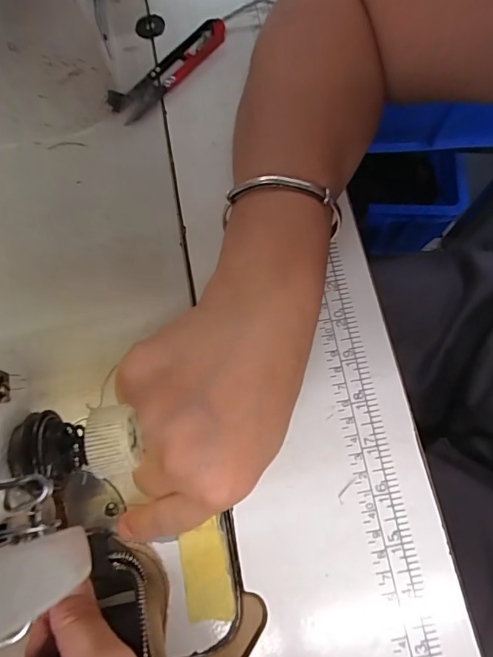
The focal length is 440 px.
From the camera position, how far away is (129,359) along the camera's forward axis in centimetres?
18.8

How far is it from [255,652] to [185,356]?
0.523 ft

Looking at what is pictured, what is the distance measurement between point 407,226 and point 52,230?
679 mm

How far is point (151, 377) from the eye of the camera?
182 mm

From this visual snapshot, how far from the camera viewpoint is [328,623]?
0.225 meters

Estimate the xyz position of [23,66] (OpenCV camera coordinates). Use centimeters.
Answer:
(-13.1, -15.3, 25.8)

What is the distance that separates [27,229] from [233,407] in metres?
0.203

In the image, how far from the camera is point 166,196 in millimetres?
297

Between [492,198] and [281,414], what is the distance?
2.461ft

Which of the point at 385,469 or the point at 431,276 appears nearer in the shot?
the point at 385,469

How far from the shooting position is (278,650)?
222 mm

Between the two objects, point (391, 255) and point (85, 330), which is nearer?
point (85, 330)

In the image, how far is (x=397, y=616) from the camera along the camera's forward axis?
224mm

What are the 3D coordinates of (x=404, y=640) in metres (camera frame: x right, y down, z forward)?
(0.080, 0.157, 0.221)

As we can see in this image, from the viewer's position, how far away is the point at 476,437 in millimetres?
389

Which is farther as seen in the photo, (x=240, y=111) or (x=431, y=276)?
(x=431, y=276)

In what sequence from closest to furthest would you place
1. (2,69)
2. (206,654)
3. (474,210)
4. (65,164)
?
(206,654) < (2,69) < (65,164) < (474,210)

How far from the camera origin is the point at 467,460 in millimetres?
375

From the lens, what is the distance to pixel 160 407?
177 millimetres

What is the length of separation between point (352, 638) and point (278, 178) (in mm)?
234

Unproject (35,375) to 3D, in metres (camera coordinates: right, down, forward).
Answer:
(-0.127, 0.028, 0.264)

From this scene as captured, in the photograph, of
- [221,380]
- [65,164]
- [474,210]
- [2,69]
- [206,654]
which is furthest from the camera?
[474,210]

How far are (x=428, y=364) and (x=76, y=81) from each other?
0.376 meters
